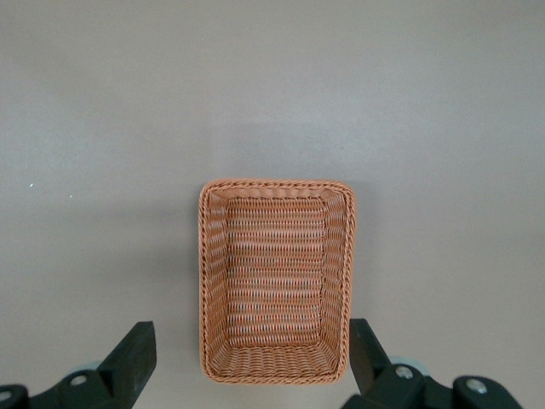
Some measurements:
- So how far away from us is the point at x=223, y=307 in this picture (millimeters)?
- 584 mm.
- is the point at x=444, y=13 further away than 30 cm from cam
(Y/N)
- Y.
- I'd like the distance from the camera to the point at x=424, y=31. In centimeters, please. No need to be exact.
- 54 cm.
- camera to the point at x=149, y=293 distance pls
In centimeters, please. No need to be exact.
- 59 cm.
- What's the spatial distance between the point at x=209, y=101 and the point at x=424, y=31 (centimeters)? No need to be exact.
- 37 cm.
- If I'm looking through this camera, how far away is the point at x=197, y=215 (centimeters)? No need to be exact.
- 57 cm.
